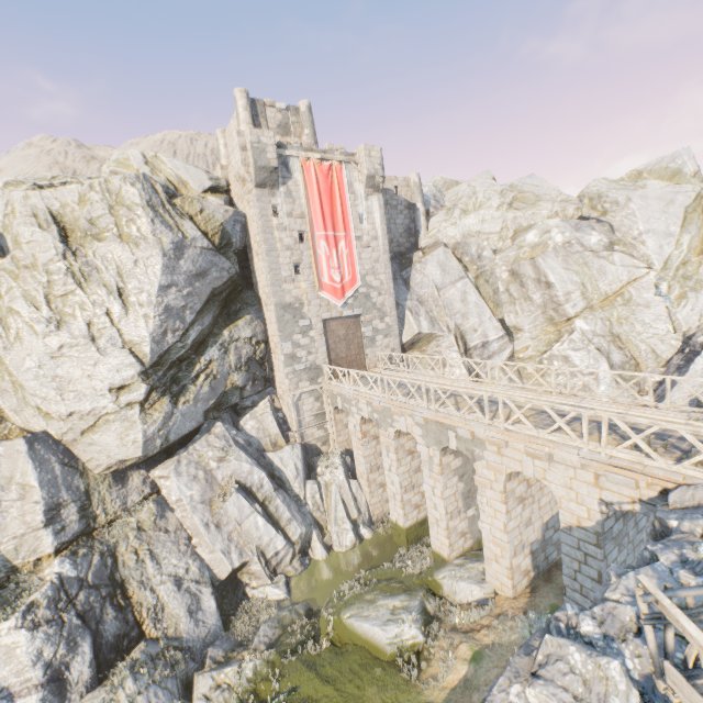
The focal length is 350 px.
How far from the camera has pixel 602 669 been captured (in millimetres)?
4020

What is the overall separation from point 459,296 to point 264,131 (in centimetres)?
1738

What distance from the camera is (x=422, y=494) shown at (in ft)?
60.9

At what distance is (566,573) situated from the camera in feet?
35.8

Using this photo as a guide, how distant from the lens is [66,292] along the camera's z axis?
16.4m

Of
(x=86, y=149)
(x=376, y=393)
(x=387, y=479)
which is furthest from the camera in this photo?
(x=86, y=149)

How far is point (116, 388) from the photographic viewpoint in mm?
16188

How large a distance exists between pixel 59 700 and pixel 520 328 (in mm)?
30161

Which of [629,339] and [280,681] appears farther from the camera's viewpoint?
[629,339]

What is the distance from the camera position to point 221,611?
1596cm

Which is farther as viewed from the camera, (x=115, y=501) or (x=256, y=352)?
(x=256, y=352)

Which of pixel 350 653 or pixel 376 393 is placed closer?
pixel 350 653

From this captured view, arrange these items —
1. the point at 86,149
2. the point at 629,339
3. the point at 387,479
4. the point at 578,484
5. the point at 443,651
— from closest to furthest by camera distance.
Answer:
the point at 578,484 < the point at 443,651 < the point at 387,479 < the point at 629,339 < the point at 86,149

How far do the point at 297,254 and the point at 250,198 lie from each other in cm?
400

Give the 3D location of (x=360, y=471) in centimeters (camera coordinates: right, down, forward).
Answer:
(55, 710, 2075)

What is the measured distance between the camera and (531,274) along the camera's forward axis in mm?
26594

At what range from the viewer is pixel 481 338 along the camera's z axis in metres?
26.7

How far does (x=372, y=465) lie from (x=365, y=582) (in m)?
5.90

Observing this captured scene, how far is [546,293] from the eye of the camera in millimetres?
25703

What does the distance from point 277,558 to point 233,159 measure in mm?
21657

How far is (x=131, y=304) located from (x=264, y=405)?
911 cm

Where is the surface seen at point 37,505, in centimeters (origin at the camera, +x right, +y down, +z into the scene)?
(-1277, 628, 1431)

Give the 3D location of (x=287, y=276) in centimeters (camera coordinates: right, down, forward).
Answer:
(-381, -447, 2086)
